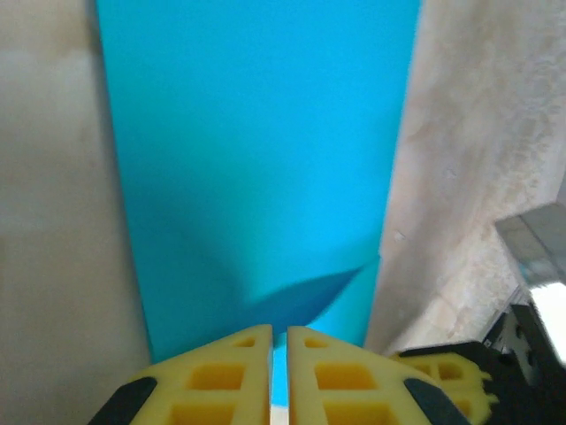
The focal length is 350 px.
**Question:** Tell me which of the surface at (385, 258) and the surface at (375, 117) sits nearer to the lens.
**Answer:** The surface at (375, 117).

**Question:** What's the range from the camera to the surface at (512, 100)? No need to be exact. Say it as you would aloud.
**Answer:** Two hundred twenty-five millimetres.

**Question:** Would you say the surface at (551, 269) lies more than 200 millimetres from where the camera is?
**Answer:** No.

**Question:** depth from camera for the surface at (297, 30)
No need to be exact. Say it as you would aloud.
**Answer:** Eighty-five millimetres.

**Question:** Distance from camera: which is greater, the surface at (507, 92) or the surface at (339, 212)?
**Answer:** The surface at (507, 92).

